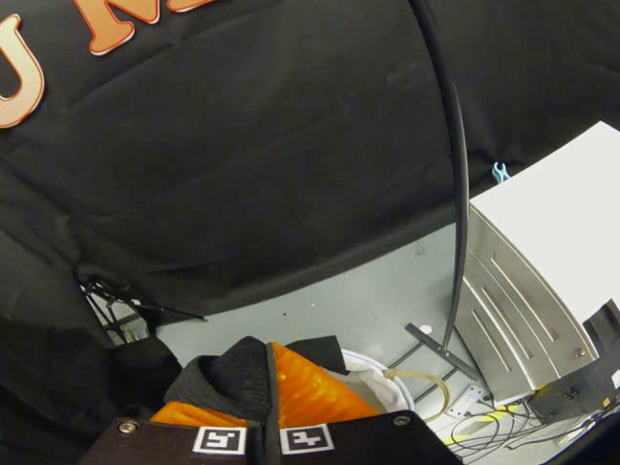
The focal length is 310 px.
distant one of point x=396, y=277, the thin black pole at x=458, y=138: Point x=396, y=277.
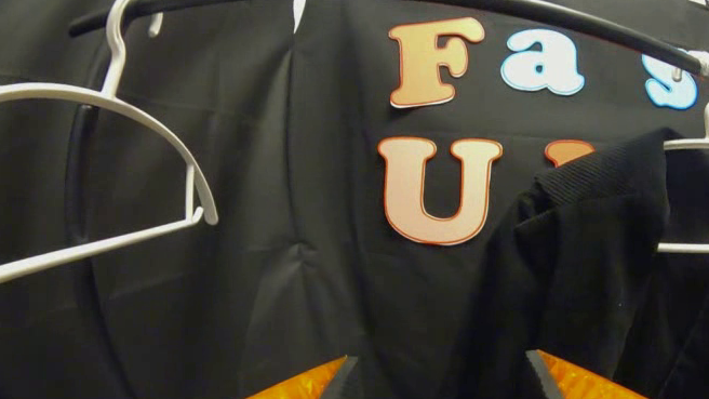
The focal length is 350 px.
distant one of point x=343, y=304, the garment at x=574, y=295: Point x=343, y=304.
